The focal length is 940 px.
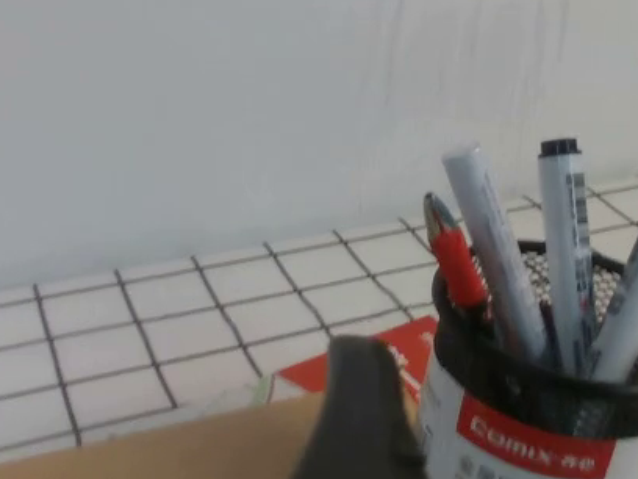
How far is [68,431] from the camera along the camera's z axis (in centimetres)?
43.6

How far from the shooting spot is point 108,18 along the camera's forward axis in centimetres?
49.0

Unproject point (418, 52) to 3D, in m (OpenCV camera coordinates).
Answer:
(0.060, -0.114, 0.579)

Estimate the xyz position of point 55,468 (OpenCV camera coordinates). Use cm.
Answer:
(-10.4, 9.0, 37.1)

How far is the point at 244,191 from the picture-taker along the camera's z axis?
57.7 centimetres

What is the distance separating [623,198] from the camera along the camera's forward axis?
0.675 metres

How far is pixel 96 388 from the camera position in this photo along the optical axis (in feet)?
1.518

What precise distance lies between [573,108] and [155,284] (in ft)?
0.996

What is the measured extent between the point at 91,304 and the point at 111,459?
0.163 m

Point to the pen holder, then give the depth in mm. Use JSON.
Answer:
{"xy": [551, 448], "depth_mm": 297}

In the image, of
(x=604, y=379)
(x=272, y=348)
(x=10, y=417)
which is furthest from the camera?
(x=272, y=348)

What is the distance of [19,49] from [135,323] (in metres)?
0.158

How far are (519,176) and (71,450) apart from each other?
1.263 feet

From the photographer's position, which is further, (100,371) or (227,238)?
(227,238)

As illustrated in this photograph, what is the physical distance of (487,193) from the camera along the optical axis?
1.110 feet

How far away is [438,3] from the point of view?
1.865ft

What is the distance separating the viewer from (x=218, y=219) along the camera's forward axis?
0.578 metres

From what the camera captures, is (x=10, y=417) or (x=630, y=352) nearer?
(x=630, y=352)
